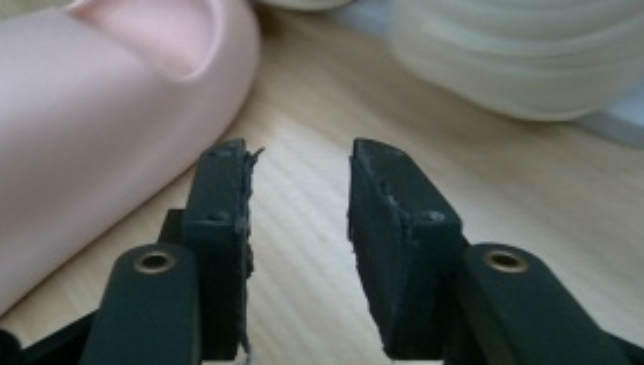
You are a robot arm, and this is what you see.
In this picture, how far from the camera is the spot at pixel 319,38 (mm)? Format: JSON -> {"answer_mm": 226}
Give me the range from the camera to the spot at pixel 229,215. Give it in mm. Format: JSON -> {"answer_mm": 78}
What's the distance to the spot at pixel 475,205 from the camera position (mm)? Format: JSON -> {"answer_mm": 182}
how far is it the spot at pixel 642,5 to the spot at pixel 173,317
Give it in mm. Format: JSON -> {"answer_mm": 143}
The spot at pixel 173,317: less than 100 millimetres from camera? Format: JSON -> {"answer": true}
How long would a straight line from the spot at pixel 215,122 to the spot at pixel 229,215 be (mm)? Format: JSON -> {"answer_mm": 122}
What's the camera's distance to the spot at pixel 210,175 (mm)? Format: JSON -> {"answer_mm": 89}
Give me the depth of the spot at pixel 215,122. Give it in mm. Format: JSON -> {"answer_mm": 193}
